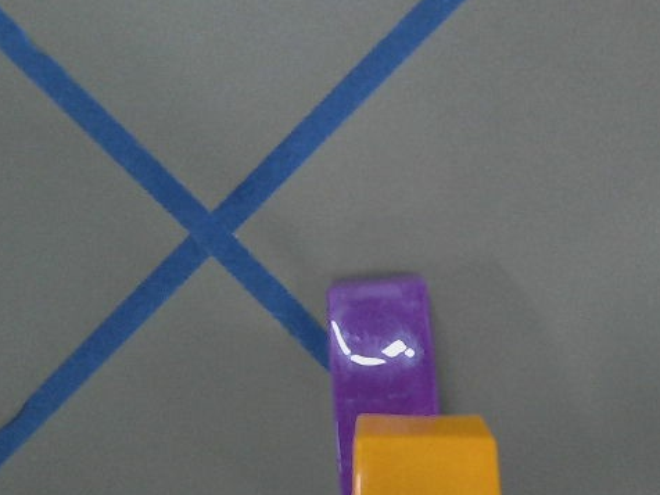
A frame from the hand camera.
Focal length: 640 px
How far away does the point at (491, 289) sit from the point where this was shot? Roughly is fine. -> approximately 210 mm
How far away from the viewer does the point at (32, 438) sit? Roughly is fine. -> approximately 229 mm
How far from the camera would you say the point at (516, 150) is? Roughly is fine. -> approximately 207 mm
